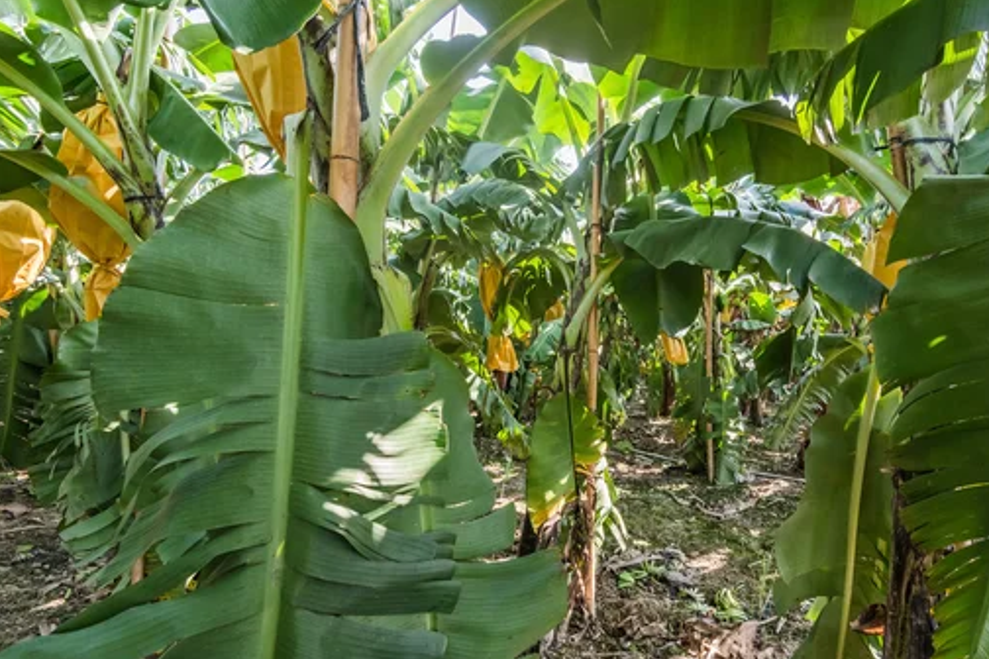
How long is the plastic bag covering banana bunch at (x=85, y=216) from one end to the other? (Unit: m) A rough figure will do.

Approx. 0.8 metres.

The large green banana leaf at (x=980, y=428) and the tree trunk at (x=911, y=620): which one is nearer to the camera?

The large green banana leaf.

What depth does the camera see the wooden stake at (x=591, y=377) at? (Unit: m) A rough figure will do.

Approx. 3.7 metres.

